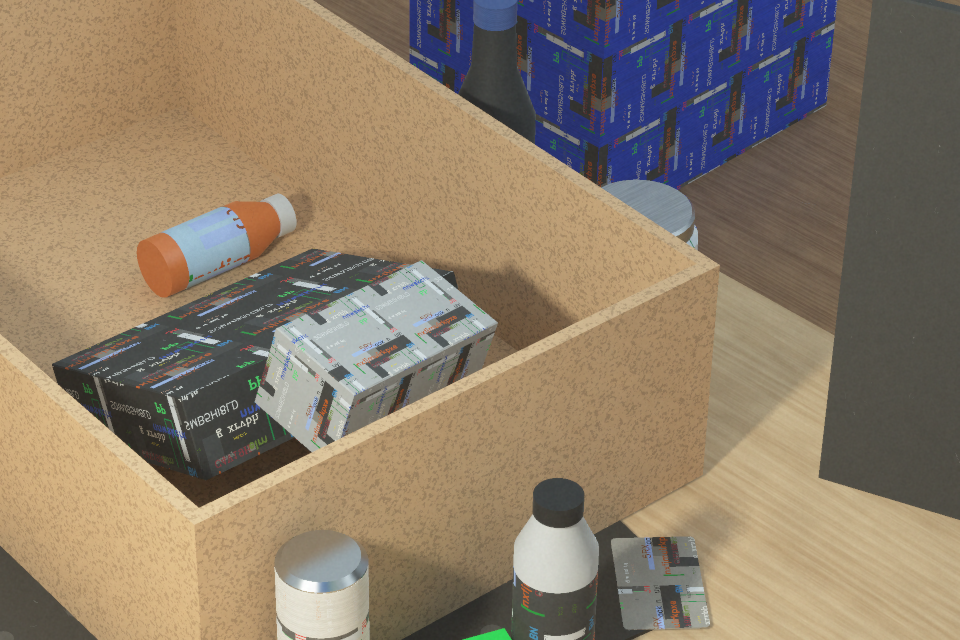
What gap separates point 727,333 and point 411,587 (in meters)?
0.389

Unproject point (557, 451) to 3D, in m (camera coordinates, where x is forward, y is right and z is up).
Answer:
(1.712, 0.048, -0.082)

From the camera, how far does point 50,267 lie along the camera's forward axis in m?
2.006

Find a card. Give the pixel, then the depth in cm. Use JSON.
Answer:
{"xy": [659, 583], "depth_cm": 174.2}

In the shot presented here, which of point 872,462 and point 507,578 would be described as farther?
point 507,578

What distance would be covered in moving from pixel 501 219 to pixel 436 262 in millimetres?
102

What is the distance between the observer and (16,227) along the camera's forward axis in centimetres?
204.7

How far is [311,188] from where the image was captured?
2074mm

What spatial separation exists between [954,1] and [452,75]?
78.0cm

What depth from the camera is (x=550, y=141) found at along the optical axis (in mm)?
3175

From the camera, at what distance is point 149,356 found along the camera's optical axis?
1.791 metres

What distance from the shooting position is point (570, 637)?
5.374 ft

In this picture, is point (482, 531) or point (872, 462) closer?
point (872, 462)

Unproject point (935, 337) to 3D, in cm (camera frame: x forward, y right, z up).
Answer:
(150.9, 24.9, -1.0)

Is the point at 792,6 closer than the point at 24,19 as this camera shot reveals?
No

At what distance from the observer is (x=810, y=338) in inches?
77.17

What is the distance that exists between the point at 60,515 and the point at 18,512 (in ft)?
0.202

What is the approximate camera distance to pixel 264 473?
1.821 metres
